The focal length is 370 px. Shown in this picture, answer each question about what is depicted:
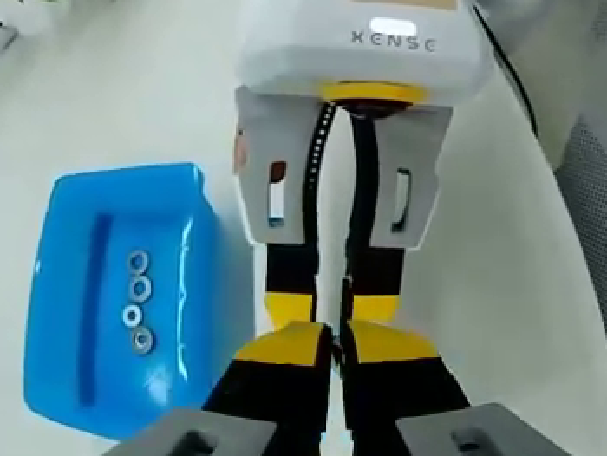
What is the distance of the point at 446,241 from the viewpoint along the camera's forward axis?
23.4 cm

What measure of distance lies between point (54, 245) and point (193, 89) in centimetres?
19.1

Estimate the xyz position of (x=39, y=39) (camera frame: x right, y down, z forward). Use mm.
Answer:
(-429, -265, 406)

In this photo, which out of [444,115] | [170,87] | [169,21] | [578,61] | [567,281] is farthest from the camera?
[169,21]

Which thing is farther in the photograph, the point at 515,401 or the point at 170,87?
the point at 170,87

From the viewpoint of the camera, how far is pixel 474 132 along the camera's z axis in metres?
0.266

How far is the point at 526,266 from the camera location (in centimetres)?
21.9

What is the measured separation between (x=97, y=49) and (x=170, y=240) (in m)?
0.300

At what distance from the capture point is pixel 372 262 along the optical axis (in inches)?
5.93

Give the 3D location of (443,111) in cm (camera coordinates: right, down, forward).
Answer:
(5.5, -4.4, 13.0)

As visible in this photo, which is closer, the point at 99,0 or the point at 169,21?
the point at 169,21

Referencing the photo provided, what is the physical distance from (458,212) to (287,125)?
160mm

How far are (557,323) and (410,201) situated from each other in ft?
0.529

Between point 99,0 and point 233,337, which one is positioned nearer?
point 233,337

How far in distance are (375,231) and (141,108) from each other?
272 millimetres

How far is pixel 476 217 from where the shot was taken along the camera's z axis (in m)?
0.238

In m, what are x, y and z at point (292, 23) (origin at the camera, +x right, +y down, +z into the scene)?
(-0.003, -0.043, 0.069)

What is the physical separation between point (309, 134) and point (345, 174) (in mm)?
131

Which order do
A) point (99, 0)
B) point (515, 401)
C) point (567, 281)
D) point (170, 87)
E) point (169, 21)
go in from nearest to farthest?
point (515, 401), point (567, 281), point (170, 87), point (169, 21), point (99, 0)

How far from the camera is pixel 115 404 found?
0.205 metres

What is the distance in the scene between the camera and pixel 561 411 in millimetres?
175

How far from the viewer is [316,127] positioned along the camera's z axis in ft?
0.441

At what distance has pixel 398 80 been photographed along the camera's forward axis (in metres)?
0.075
